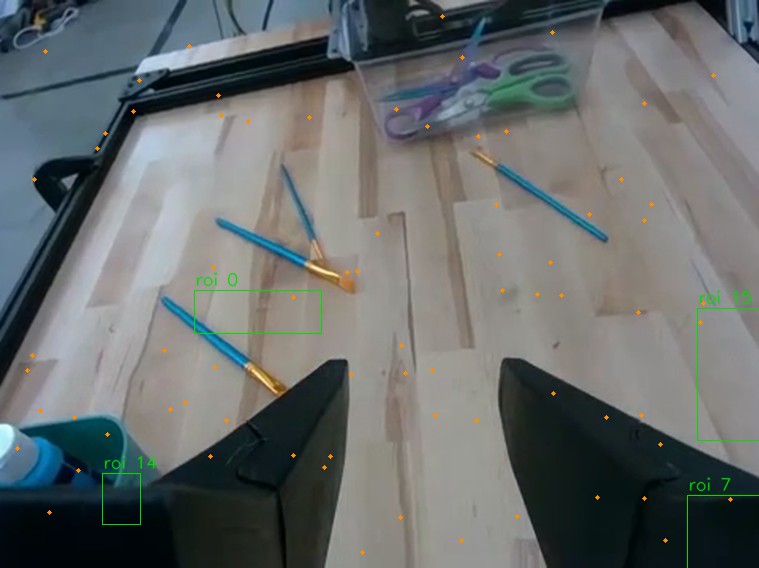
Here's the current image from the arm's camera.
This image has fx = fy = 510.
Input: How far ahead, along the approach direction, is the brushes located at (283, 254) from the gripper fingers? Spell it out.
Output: Three hundred forty-nine millimetres.
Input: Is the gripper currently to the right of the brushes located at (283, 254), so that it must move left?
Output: Yes.
